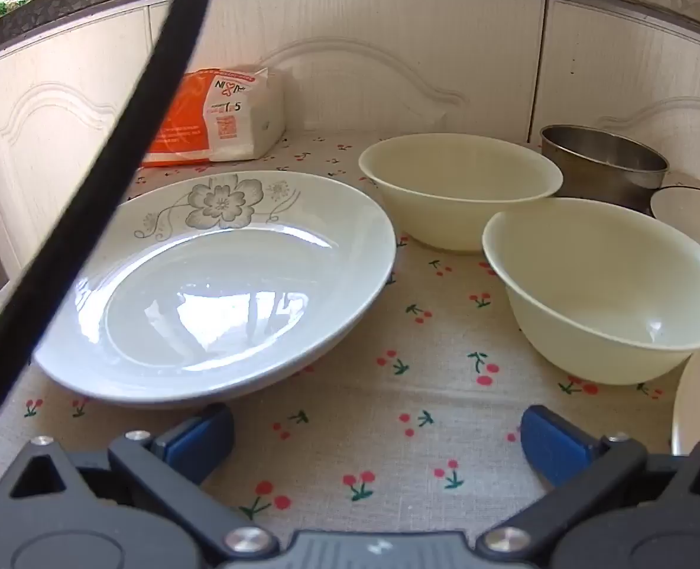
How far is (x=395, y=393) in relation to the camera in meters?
0.14

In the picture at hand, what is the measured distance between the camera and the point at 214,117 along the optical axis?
0.983ft

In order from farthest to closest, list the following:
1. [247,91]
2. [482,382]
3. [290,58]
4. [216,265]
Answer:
[290,58] > [247,91] > [216,265] > [482,382]

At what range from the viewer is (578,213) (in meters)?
0.17

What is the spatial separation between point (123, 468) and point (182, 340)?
0.325ft

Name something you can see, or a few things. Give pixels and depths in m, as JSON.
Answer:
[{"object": "flowered plate", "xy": [217, 287], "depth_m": 0.195}]

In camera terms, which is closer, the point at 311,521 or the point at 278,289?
the point at 311,521

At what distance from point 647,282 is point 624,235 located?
0.078 ft

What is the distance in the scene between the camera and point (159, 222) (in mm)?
235

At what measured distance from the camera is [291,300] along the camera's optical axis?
0.19 m

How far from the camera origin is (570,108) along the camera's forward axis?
325 mm

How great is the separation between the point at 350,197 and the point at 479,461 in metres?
0.14

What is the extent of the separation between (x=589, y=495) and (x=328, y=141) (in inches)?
13.28

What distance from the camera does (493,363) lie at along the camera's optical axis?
0.15m

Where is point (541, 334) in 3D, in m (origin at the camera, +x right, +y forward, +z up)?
(0.063, 0.136, -0.016)

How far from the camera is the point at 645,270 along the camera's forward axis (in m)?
0.17

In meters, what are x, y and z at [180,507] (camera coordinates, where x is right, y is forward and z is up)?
(-0.028, 0.061, -0.035)

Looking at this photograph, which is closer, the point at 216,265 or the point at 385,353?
the point at 385,353
